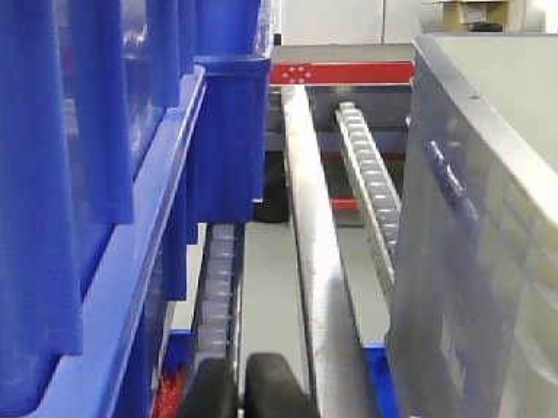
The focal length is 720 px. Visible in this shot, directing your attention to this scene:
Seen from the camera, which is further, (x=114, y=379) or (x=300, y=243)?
(x=300, y=243)

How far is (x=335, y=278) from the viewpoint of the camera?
0.563m

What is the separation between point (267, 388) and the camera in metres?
0.102

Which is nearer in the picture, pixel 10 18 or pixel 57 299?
pixel 10 18

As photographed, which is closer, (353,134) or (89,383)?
(89,383)

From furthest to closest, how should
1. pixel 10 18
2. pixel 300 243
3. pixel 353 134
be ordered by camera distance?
pixel 353 134 > pixel 300 243 > pixel 10 18

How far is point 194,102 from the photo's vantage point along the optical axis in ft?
1.717

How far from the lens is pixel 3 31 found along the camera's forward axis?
6.84 inches

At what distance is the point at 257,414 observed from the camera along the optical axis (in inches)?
3.78

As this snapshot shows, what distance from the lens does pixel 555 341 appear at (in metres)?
0.214

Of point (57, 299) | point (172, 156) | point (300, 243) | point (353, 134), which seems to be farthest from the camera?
point (353, 134)

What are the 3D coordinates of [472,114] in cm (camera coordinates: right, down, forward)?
(8.0, -3.9, 30.3)

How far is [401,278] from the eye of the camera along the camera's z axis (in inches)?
18.47

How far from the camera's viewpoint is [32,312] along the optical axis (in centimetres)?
20.4

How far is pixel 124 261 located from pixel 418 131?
0.198 metres

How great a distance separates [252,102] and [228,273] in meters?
0.167

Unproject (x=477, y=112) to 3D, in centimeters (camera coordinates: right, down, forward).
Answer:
(8.2, -4.0, 30.2)

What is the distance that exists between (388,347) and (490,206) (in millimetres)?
263

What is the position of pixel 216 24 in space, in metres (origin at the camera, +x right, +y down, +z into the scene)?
(-0.072, -0.214, 0.826)

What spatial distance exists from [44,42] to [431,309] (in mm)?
262

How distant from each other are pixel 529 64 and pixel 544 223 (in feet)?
0.847

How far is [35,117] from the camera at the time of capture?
0.191 meters

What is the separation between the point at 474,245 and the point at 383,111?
879 millimetres
